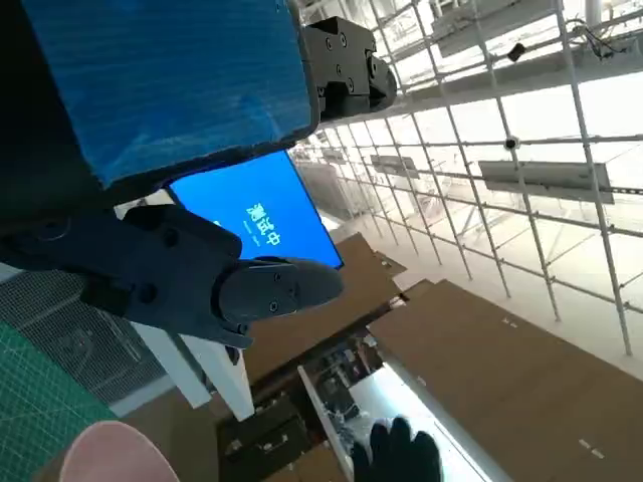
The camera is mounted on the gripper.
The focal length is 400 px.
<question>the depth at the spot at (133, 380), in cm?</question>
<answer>131.4</answer>
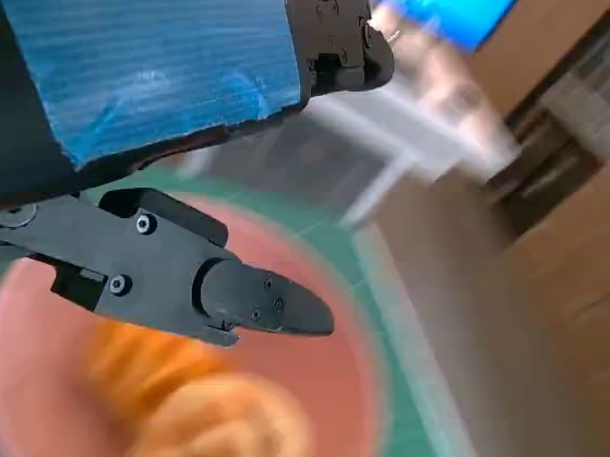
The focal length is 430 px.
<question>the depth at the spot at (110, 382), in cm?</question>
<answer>21.9</answer>
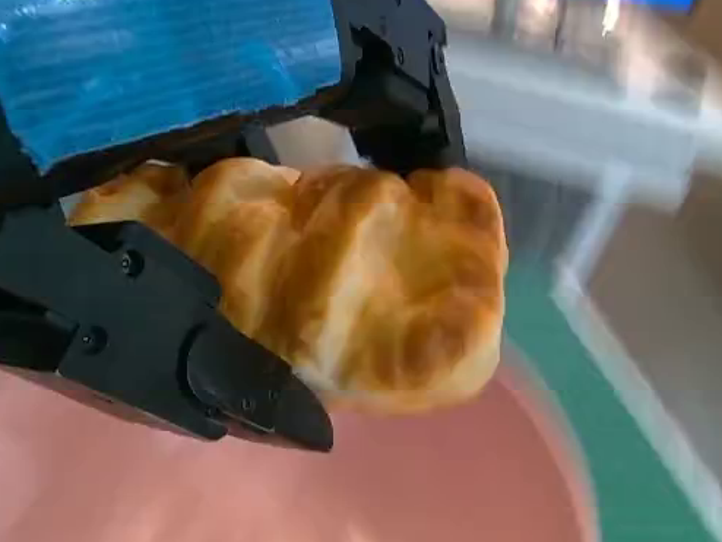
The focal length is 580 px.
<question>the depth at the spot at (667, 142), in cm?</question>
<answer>89.0</answer>
